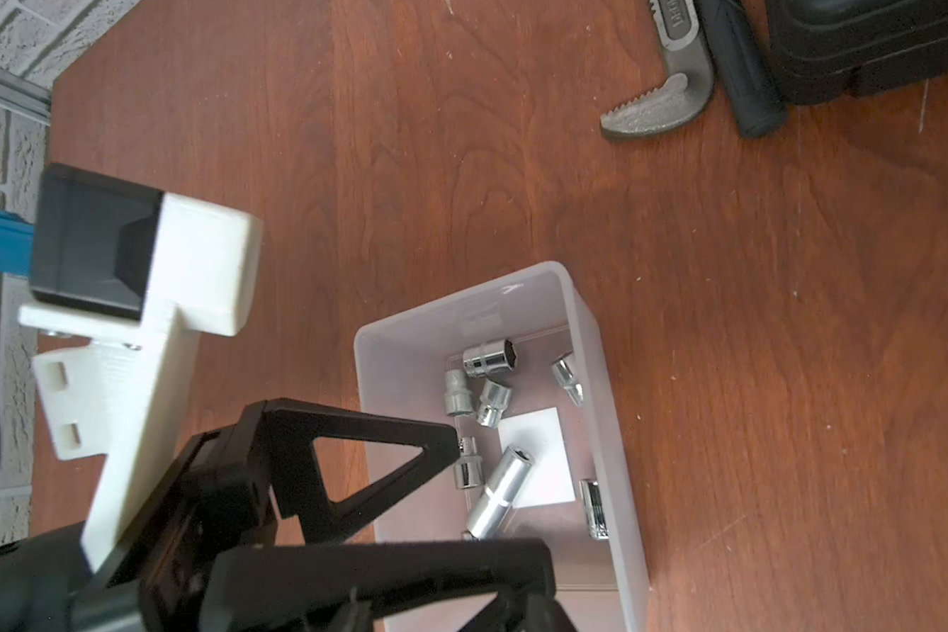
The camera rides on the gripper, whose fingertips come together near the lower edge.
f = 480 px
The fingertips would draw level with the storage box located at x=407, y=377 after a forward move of 0.16 m.
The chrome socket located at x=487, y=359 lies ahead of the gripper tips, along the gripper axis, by 0.17 m.
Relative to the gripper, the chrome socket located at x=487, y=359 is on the right.
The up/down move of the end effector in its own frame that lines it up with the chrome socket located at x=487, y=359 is 0.03 m down.
